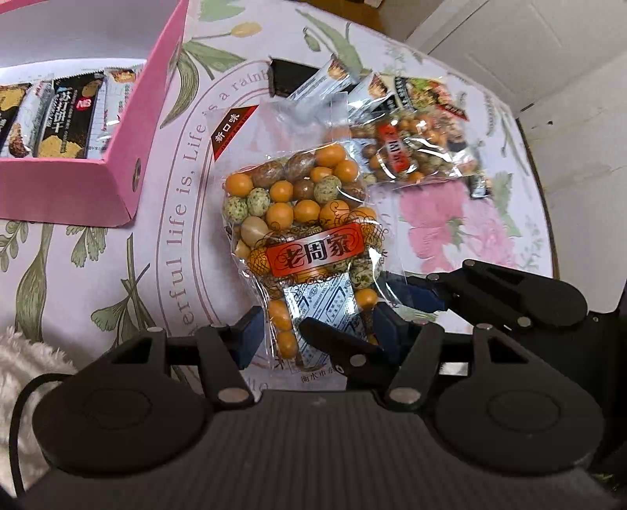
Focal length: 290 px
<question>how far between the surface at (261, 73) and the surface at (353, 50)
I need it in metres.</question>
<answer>0.173 m</answer>
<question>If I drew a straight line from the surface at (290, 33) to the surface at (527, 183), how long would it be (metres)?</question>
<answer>0.532 m</answer>
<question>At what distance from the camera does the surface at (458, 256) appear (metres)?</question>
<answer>0.334 m</answer>
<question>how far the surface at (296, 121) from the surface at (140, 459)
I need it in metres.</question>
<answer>0.301 m</answer>
